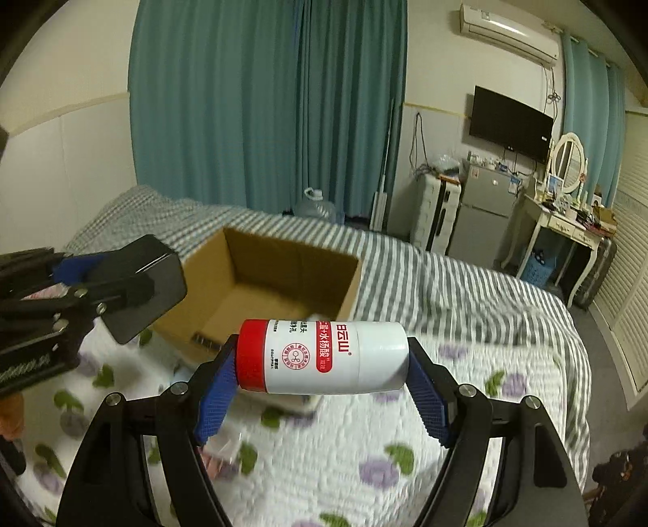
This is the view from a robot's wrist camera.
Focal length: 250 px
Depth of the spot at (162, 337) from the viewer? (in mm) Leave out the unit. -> 253
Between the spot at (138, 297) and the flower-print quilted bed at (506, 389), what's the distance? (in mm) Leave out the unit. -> 413
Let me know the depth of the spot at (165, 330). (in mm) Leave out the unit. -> 227
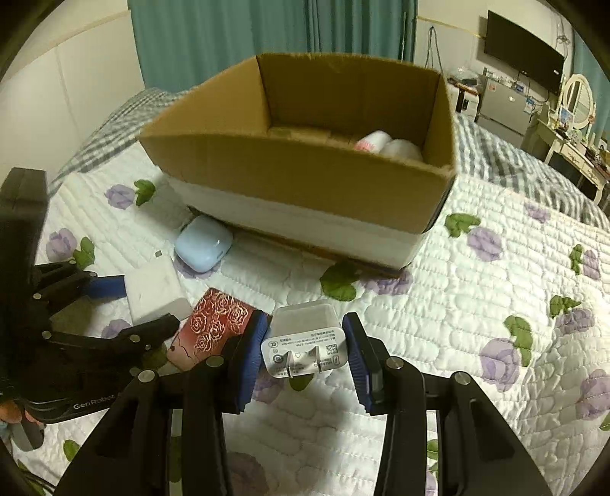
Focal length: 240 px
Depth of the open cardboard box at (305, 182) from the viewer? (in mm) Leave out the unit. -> 117
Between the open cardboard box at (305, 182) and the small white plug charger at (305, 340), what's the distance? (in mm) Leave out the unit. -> 77
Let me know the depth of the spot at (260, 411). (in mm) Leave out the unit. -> 125
